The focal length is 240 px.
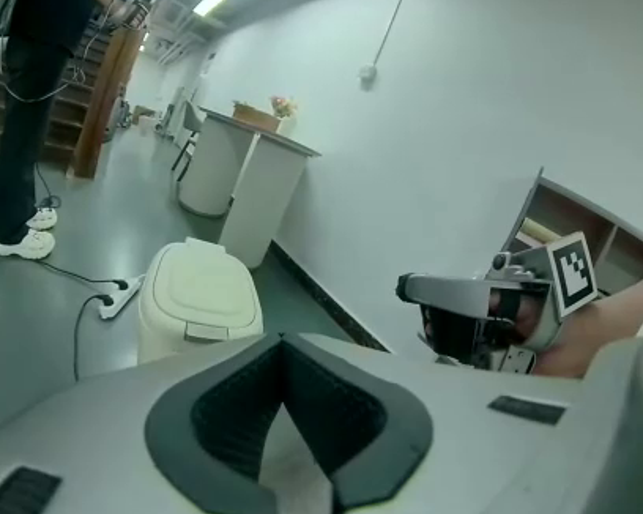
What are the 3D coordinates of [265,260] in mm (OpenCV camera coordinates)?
(-371, 32, 1566)

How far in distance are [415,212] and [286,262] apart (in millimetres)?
886

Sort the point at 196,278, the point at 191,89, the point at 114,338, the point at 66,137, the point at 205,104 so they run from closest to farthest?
1. the point at 196,278
2. the point at 114,338
3. the point at 66,137
4. the point at 205,104
5. the point at 191,89

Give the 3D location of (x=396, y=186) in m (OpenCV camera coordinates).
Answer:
(0.384, -0.343, 1.155)

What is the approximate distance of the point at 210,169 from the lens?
1470 mm

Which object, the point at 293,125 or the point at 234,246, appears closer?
the point at 234,246

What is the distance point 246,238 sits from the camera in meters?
1.25

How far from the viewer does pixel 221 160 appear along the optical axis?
146.0 cm

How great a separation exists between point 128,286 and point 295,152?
3.125 ft

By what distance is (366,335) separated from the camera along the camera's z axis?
1253mm

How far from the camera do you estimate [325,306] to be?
4.627 feet

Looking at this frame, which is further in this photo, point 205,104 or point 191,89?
point 191,89

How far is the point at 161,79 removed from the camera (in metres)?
3.99

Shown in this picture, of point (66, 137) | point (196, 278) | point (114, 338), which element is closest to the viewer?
point (196, 278)

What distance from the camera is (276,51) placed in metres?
1.76

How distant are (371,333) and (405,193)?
0.72 m

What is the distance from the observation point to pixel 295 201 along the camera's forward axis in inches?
61.88

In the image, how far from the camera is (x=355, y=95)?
4.169ft

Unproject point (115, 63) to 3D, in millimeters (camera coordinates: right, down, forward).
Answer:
(-1273, -1181, 841)

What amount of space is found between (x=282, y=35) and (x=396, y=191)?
2.06m

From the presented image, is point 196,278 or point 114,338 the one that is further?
point 114,338

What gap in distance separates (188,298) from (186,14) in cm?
499.9

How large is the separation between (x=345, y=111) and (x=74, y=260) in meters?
1.64
